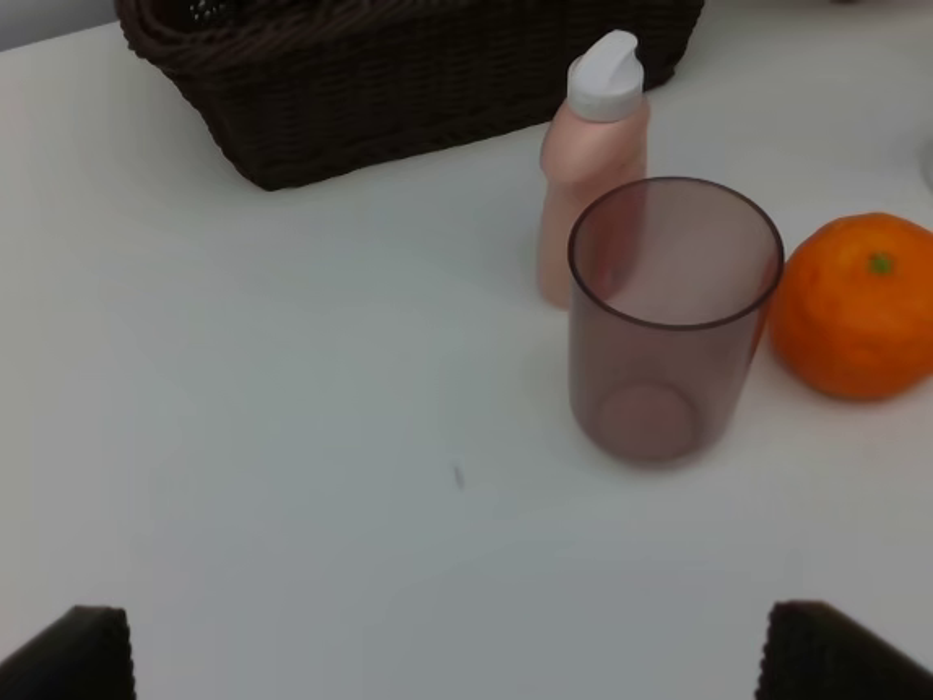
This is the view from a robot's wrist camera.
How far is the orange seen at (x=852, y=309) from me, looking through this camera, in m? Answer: Roughly 0.382 m.
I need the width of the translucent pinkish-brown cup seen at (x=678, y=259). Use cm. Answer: Probably around 6.5 cm.
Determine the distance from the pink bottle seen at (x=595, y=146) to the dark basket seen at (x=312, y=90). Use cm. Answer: Roughly 14.5 cm in a straight line.
